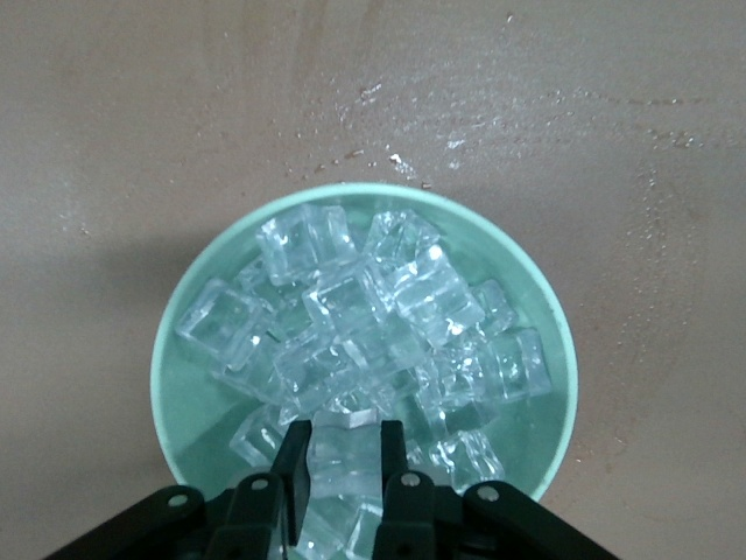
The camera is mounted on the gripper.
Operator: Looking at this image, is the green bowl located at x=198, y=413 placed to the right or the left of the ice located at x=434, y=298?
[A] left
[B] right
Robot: A
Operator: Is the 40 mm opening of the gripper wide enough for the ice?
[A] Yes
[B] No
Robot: A
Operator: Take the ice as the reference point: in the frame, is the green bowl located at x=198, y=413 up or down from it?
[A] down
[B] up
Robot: A
